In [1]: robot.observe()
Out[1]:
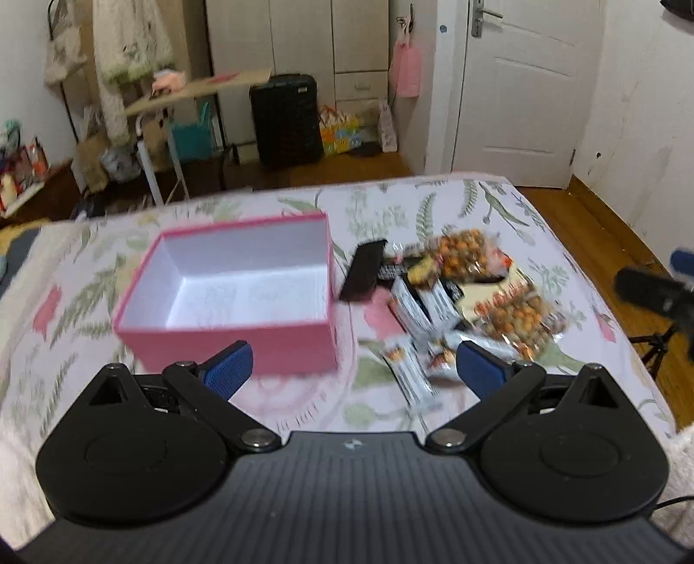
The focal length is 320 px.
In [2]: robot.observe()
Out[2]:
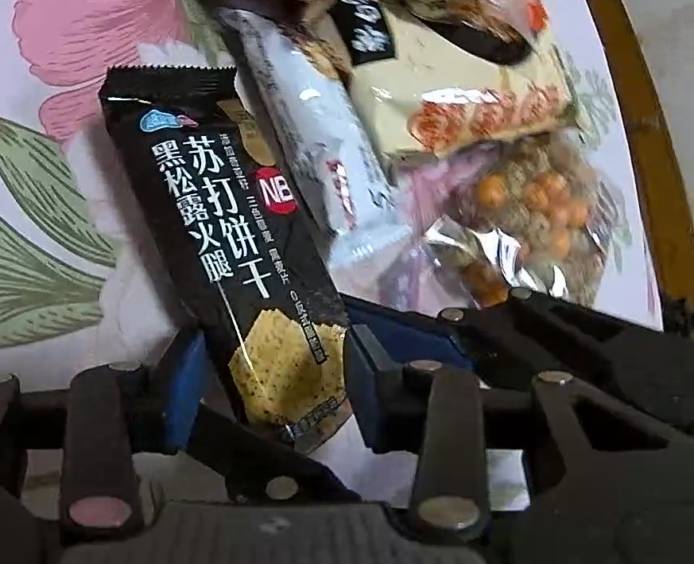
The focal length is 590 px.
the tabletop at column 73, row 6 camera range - 18.3 centimetres
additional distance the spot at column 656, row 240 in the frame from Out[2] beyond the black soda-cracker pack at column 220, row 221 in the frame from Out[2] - 128.4 centimetres
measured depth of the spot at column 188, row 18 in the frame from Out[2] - 20.9 centimetres
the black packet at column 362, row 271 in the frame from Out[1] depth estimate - 51.8 centimetres
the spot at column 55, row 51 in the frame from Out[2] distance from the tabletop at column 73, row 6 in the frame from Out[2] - 2.2 centimetres
